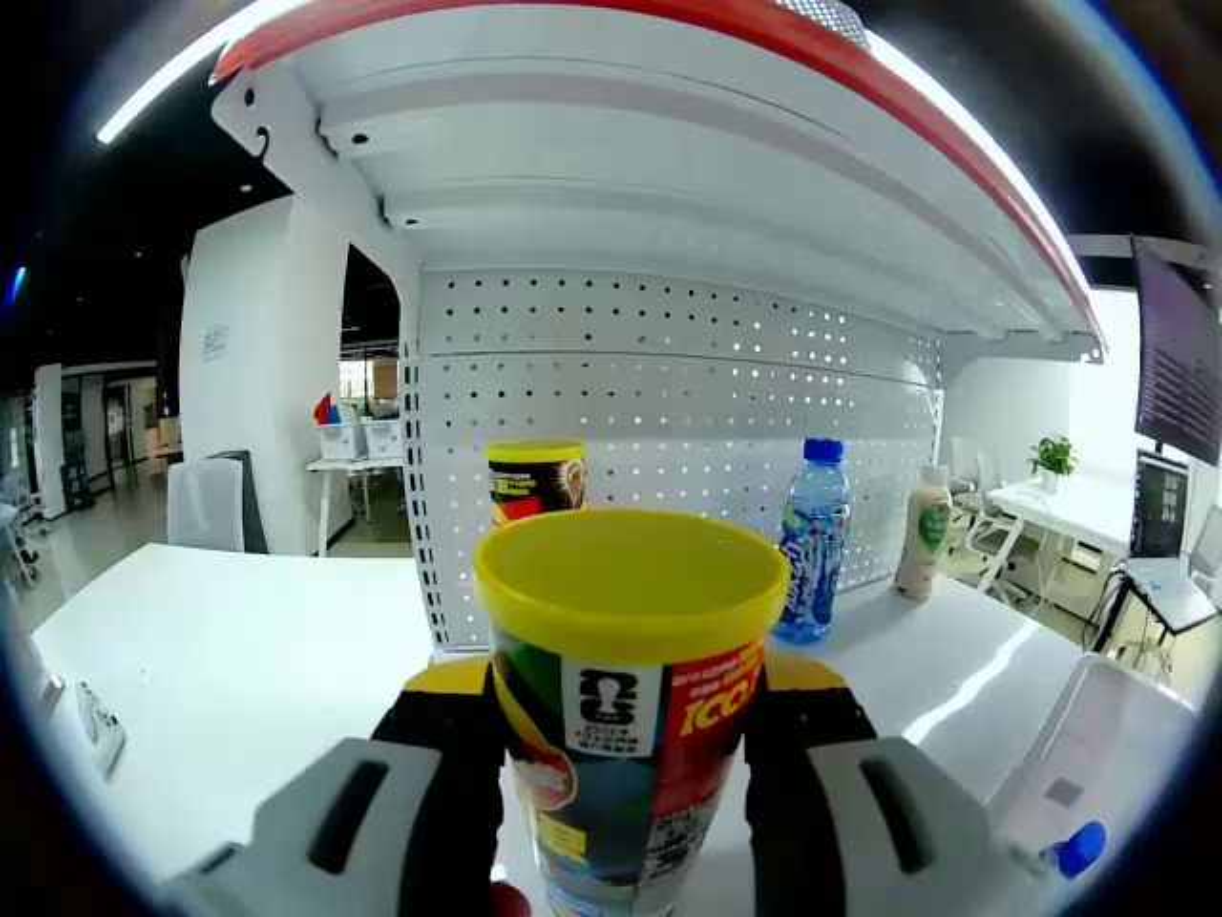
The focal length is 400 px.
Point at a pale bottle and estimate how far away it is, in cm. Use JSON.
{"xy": [927, 535], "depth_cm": 39.2}
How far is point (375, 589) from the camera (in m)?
0.708
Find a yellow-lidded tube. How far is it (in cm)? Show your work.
Position in the image: (535, 476)
Edges: (491, 485), (584, 473)
Span in pixels = sqrt((584 - 491)^2 + (485 - 473)^2) = 94 px
Actual span ≈ 6.0 cm
Distance = focal length * actual span / span in pixels = 400 * 6.0 / 94 = 25.5 cm
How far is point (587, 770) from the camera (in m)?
0.063
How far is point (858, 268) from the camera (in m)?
0.255
